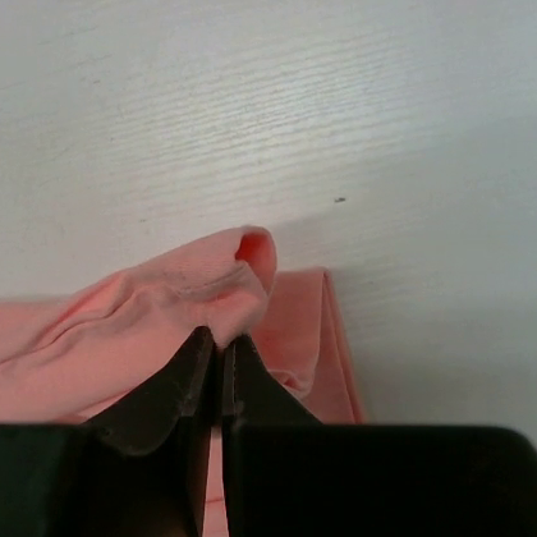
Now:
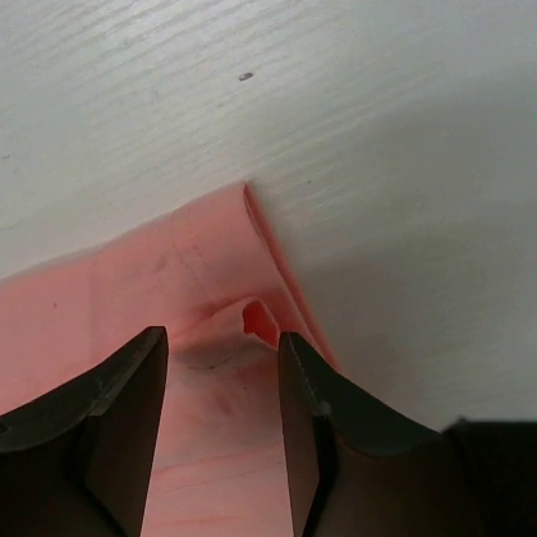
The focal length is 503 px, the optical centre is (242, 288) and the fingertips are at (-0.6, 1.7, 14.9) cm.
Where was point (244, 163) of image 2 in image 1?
[326, 258]
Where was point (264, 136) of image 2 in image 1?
[344, 242]
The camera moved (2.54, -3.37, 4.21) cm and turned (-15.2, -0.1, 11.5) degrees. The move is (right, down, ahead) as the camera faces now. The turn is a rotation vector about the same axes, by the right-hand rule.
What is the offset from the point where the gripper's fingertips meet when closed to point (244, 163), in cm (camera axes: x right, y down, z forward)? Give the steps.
In image 1: (326, 258)
Lens distortion: small
With the camera's turn undone = (326, 258) rotated by (15.2, 0.1, -11.5) degrees = (310, 102)
Disparity in x = 310 - 244 = 66 px
Pixels from centre = 310 - 242 = 68 px
Depth = (focal length * move right - pixels from centre * move ahead) / disparity = (503 * 2.54 - 68 * 4.21) / 66 = (1277.62 - 286.28) / 66 = 991.34 / 66 = 15.0 cm
Right of the camera = (x - centre x) * depth / focal length = (244 - 242) * 15.0 / 503 = 0.1 cm
Down from the camera = (y - centre y) * depth / focal length = (163 - 288) * 15.0 / 503 = -3.7 cm
Offset = (right, down, depth) - fingertips = (0.1, -3.7, 15.0) - (-0.6, 1.7, 14.9) = (0.7, -5.4, 0.1) cm
Would the fingertips close on that exact spot? no
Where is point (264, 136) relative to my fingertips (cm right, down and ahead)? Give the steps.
In image 1: (344, 242)
Lens distortion: small
With the camera's turn undone = (344, 242) rotated by (15.2, 0.1, -11.5) degrees = (326, 80)
Disparity in x = 326 - 264 = 62 px
Pixels from centre = 326 - 242 = 84 px
Depth = (focal length * move right - pixels from centre * move ahead) / disparity = (503 * 2.54 - 84 * 4.21) / 62 = (1277.62 - 353.64) / 62 = 923.98 / 62 = 14.9 cm
Right of the camera = (x - centre x) * depth / focal length = (264 - 242) * 14.9 / 503 = 0.7 cm
Down from the camera = (y - centre y) * depth / focal length = (136 - 288) * 14.9 / 503 = -4.5 cm
Offset = (right, down, depth) - fingertips = (0.7, -4.5, 14.9) - (-0.6, 1.7, 14.9) = (1.3, -6.2, 0.0) cm
Would the fingertips close on that exact spot? no
